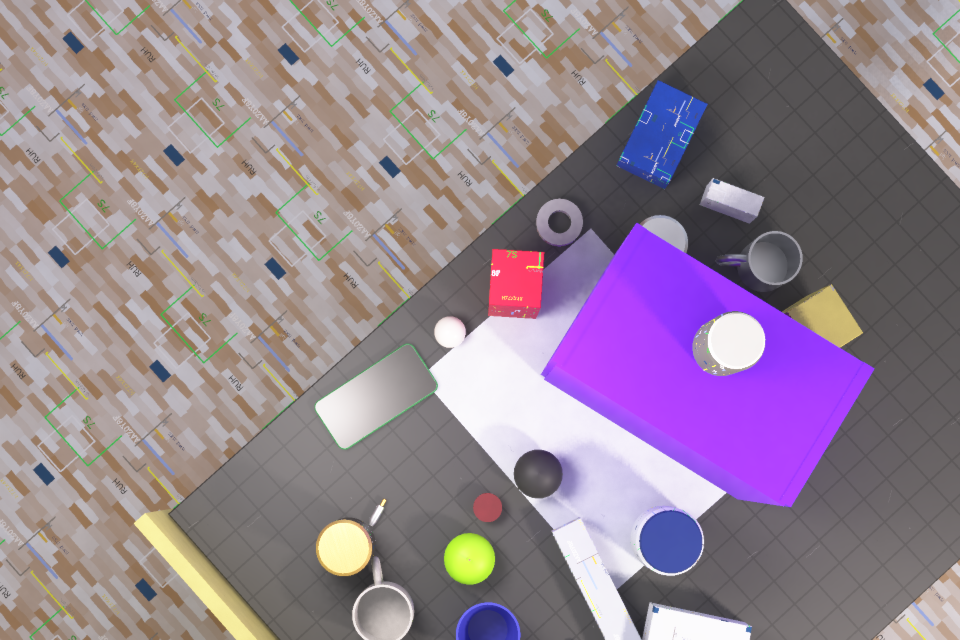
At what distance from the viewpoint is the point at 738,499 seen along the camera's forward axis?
281.4cm

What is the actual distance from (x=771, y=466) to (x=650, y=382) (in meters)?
0.171

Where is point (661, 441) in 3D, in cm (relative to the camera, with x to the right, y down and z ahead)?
(22.9, 15.3, 258.9)

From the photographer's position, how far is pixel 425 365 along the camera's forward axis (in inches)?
110.88

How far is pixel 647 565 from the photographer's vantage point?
2703 millimetres

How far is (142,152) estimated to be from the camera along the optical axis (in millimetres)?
3776

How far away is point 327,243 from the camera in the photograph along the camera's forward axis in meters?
3.765

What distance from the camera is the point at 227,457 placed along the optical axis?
373.8cm

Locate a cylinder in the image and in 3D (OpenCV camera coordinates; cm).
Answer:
(487,507), at (1.0, 25.5, 279.0)

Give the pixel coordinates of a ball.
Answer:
[449,332]

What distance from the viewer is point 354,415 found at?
281.1 cm

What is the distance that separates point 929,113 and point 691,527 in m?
1.390

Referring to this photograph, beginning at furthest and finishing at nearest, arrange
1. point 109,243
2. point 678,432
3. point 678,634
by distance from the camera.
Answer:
1. point 109,243
2. point 678,634
3. point 678,432

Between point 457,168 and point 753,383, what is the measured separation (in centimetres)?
146.3

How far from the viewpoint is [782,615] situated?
2.803 meters

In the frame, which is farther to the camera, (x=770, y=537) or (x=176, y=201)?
(x=176, y=201)

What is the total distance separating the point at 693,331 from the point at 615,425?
0.438 m

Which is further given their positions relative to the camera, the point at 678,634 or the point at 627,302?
the point at 678,634

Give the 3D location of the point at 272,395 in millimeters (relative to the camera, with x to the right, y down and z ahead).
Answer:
(-378, 138, 3746)
